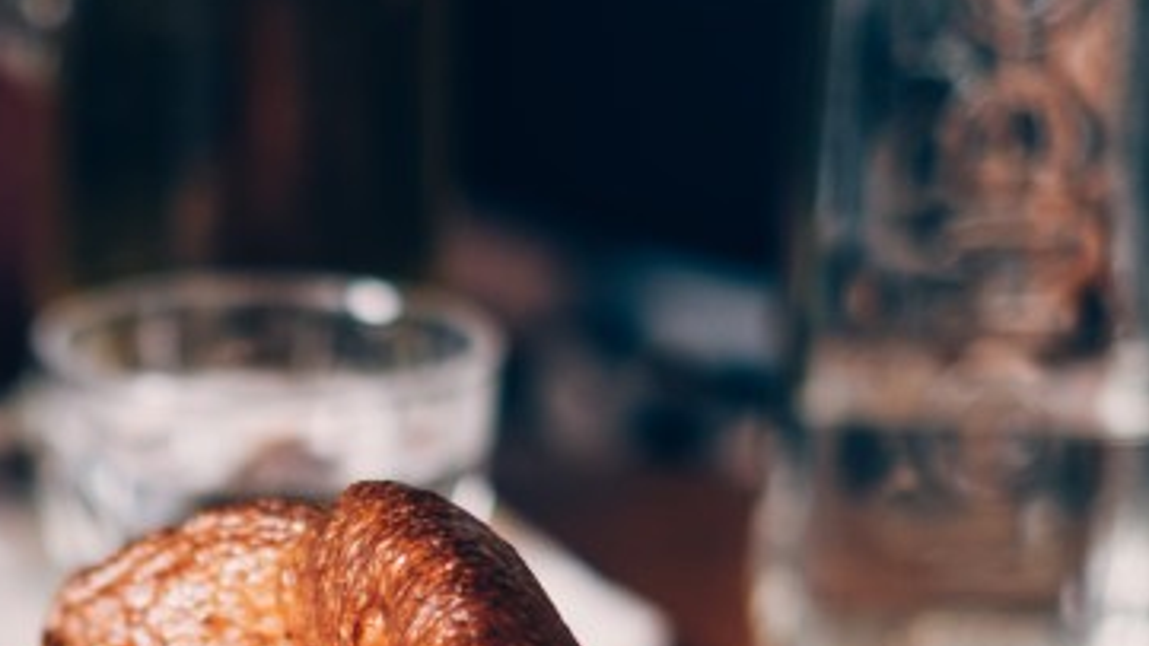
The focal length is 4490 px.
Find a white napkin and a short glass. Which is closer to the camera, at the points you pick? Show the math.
White napkin: pixel (4, 587), depth ≈ 95.2 cm
Short glass: pixel (249, 396), depth ≈ 85.2 cm
Compare the depths: 85.2 < 95.2
Answer: short glass
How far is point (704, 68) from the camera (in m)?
1.232
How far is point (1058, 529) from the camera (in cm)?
81.6
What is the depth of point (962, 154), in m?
0.791
